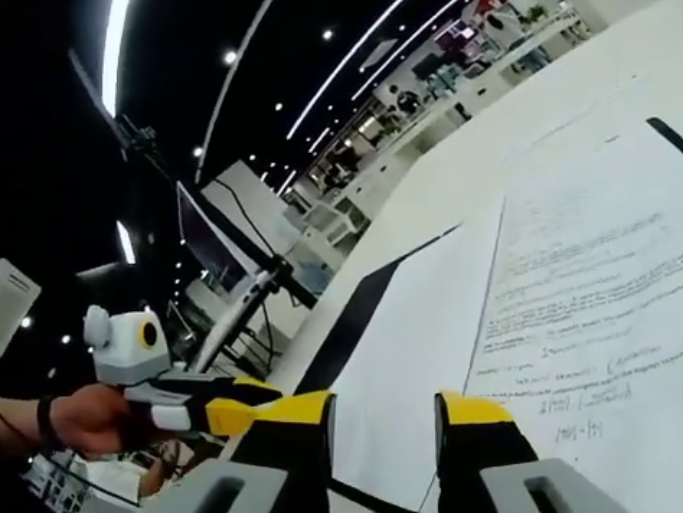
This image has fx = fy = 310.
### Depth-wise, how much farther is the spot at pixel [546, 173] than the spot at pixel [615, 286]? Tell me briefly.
Around 14.2 centimeters, I think.

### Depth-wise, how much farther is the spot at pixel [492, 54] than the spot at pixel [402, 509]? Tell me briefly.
Around 311.8 centimeters, I think.

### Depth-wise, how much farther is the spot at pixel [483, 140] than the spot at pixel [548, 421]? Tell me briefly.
Around 47.3 centimeters, I think.

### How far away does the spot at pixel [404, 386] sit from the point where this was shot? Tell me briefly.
Estimated at 21.2 centimeters.

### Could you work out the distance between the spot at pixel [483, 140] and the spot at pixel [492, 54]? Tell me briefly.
roughly 416.7 centimeters

